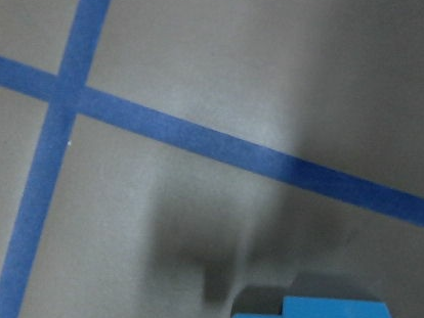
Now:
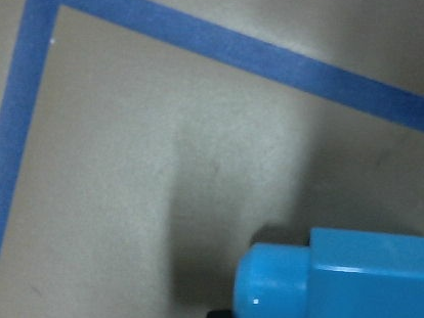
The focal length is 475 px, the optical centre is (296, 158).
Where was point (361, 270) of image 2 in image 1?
out of view
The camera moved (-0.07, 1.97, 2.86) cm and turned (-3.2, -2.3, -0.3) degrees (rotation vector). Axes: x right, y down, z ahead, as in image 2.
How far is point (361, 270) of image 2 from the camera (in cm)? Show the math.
In image 1: out of view, so can't triangulate
Estimated depth ~ 11.5 cm
